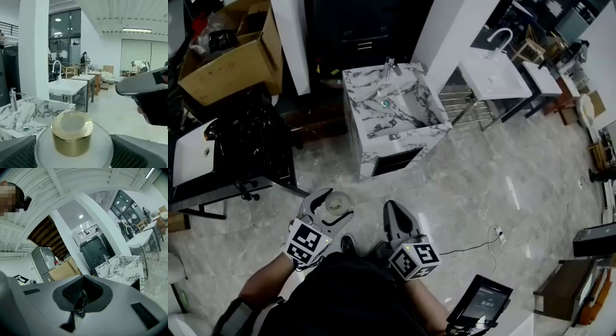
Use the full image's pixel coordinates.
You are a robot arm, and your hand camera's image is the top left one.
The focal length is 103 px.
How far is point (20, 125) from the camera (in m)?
0.69
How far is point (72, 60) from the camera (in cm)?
654.1
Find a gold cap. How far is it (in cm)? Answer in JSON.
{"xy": [72, 133], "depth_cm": 6.5}
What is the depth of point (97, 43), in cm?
583.4
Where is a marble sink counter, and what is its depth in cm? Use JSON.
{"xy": [24, 118], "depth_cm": 73.8}
